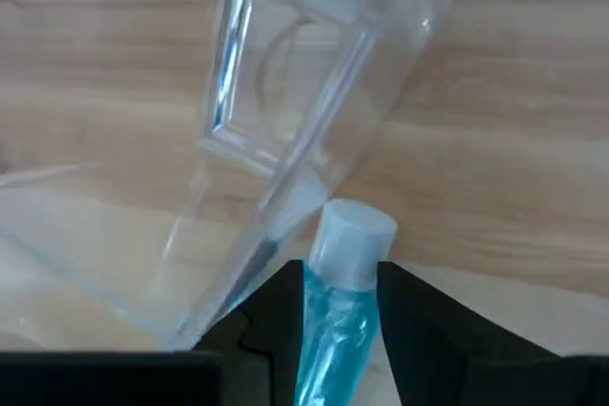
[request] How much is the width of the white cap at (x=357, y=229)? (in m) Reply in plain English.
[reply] The estimated width of the white cap at (x=357, y=229) is 0.024 m.
